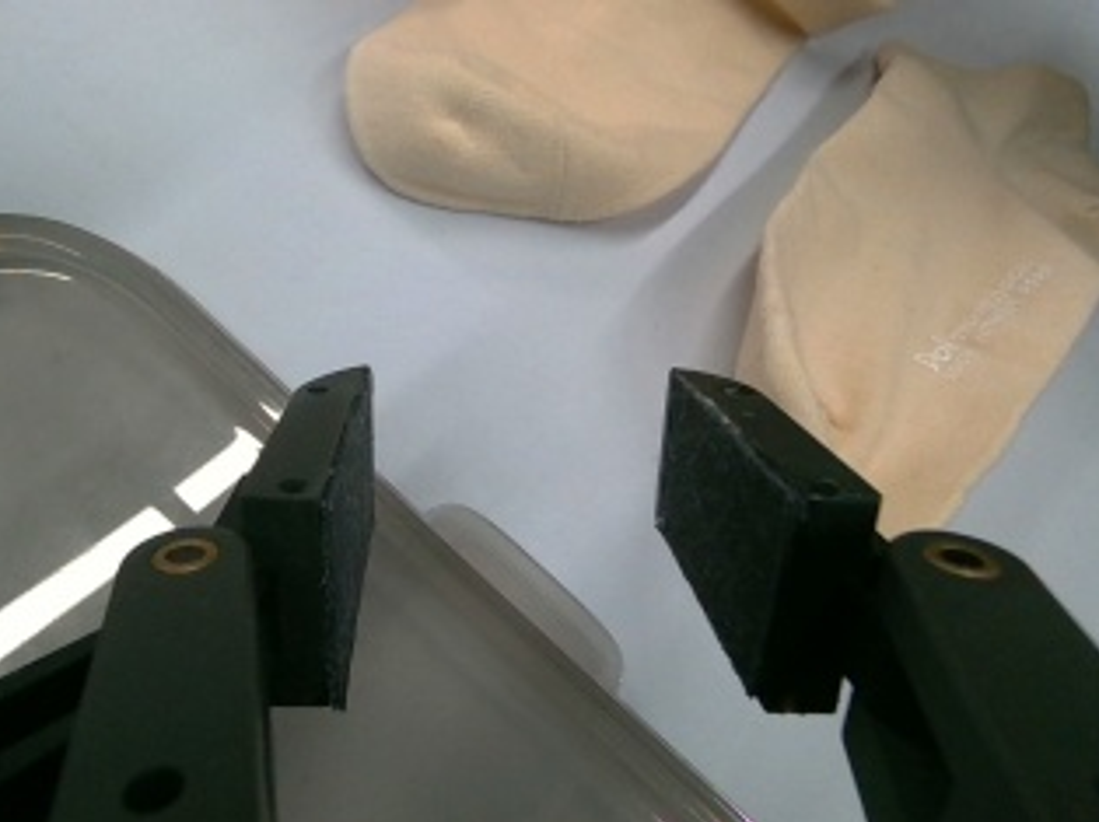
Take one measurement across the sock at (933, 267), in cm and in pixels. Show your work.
Actual size ≈ 7.3 cm
Endpoints: (809, 164), (1051, 366)
Size in pixels = √((1051 − 809)² + (366 − 164)²) = 315 px
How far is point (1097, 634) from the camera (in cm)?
15.9
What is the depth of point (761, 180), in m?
0.192
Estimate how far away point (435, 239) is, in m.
0.159
